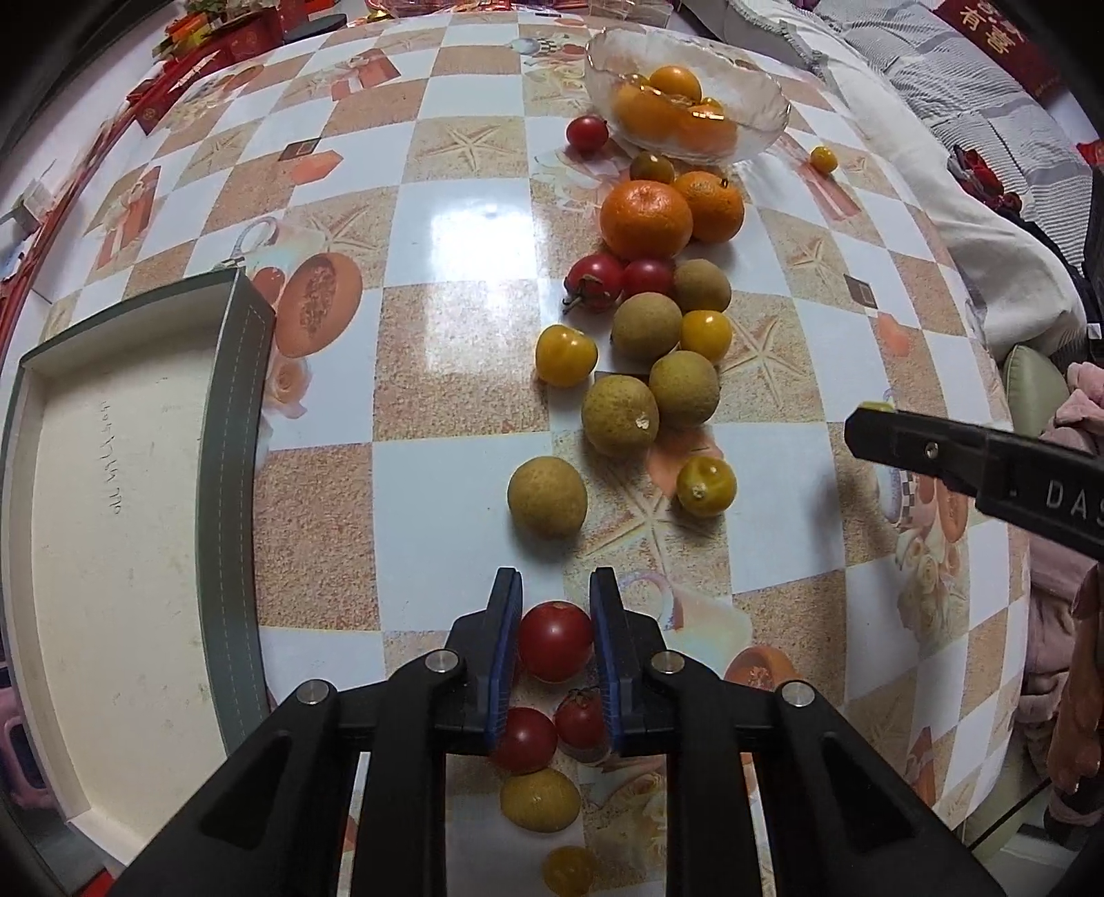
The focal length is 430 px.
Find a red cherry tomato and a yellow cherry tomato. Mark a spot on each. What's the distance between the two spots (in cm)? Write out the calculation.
Red cherry tomato: at (553, 633), depth ≈ 11.7 cm
Yellow cherry tomato: at (565, 350), depth ≈ 13.6 cm
Offset across the image ≈ 8.7 cm
Depth offset = 13.6 - 11.7 = 1.9 cm
Total distance = √(offset across the image² + depth offset²) = √(8.7² + 1.9²) = 8.9 cm
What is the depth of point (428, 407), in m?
0.146
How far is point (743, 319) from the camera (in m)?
0.171
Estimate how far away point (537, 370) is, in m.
0.144
